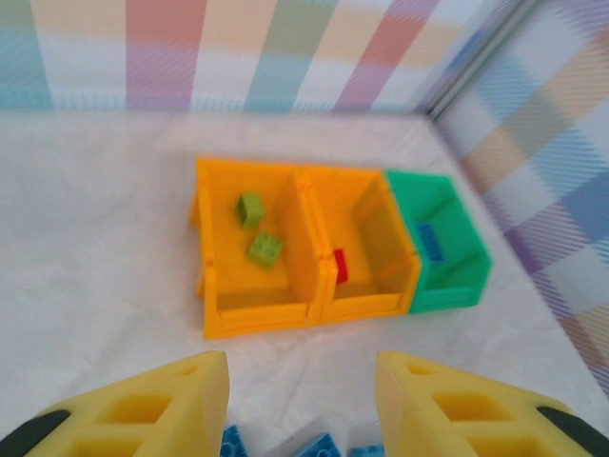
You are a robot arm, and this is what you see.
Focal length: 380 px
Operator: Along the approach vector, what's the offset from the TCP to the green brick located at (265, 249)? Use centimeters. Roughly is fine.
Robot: 31 centimeters forward.
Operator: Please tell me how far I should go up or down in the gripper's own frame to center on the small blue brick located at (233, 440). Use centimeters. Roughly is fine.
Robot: Move 23 centimeters down.
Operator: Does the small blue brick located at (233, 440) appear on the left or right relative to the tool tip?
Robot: Left, that's it.
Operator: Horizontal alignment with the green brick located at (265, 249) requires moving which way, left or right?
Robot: It's left for the green brick located at (265, 249).
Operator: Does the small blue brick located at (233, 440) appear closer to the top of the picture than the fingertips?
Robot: No.
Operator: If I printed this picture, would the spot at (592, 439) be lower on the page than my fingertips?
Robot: Yes.
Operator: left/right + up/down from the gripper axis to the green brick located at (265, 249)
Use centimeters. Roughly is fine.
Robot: Go 4 centimeters left and 14 centimeters down.
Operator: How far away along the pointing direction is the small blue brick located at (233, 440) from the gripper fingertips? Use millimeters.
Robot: Around 139 millimeters to go.
